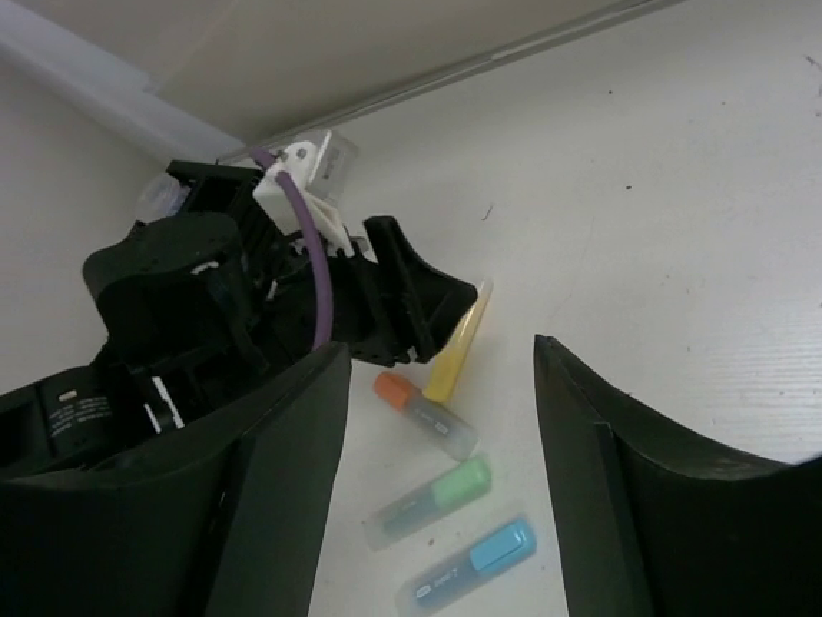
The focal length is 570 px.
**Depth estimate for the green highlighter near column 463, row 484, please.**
I'd estimate 42.7 cm.

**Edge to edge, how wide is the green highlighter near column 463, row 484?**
Somewhere near 2.9 cm.

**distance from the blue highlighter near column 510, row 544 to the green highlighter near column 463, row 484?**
That's roughly 5.8 cm.

